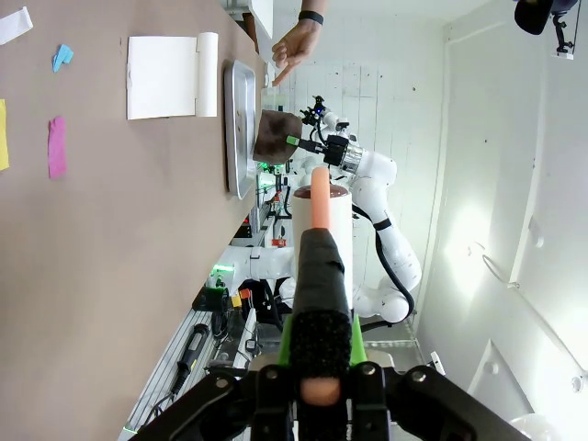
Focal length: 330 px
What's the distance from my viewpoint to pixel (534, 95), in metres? 1.83 meters
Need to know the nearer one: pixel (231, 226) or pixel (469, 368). Pixel (231, 226)
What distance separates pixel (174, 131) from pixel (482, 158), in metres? 3.04 meters
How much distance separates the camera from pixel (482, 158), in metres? 2.75 meters
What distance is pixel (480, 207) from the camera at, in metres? 2.84 meters
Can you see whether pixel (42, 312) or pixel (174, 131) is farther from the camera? Pixel (174, 131)
